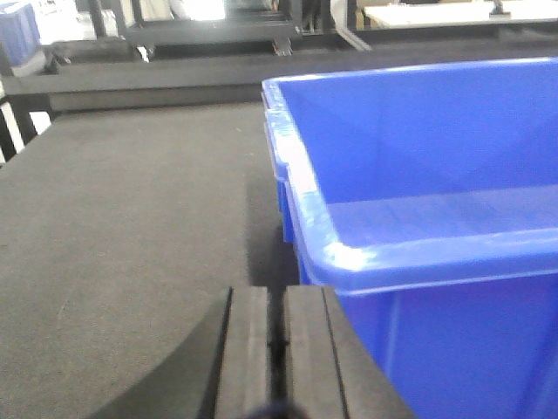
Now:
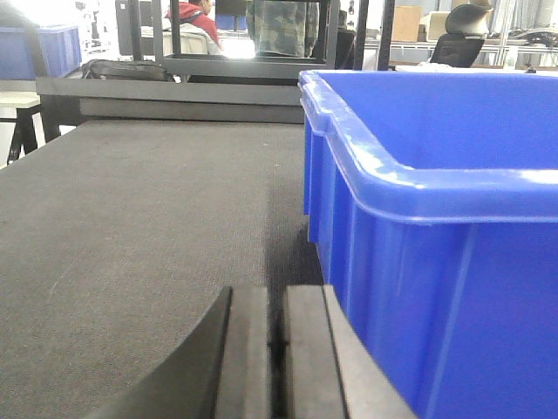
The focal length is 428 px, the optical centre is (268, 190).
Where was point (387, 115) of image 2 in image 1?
[348, 116]
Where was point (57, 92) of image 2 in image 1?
[24, 90]
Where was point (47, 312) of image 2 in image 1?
[60, 338]
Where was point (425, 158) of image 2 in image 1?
[385, 151]
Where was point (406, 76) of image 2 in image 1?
[363, 77]
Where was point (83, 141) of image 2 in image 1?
[60, 143]
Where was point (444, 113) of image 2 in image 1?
[399, 109]
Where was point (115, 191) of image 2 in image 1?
[101, 200]
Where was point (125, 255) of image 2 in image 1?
[120, 271]
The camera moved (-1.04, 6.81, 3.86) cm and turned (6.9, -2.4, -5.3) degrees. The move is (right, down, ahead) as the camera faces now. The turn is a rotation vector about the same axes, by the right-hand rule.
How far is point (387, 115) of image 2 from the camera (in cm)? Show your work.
Match in image 1: (348, 116)
Lens distortion: small
Without the rotation = (348, 116) rotated by (-6.9, 2.4, 5.3) degrees = (370, 176)
Parallax in y = 176 - 115 = 61 px
Pixels from centre = 176 - 190 = -14 px
Depth = (focal length · move down - pixels from centre · move ahead) / parallax = (428 · 6.81 - (-14) · 3.86) / 61 = (2914.68 - (-54.04)) / 61 = 2968.72 / 61 = 48.7 cm
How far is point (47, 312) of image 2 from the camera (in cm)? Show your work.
Match in image 1: (60, 338)
Lens distortion: small
Without the rotation = (60, 338) rotated by (-6.9, 2.4, 5.3) degrees = (57, 375)
Parallax in y = 375 - 312 = 63 px
Pixels from centre = 375 - 190 = 185 px
Depth = (focal length · move down - pixels from centre · move ahead) / parallax = (428 · 6.81 - 185 · 3.86) / 63 = (2914.68 - 714.1) / 63 = 2200.58 / 63 = 34.9 cm
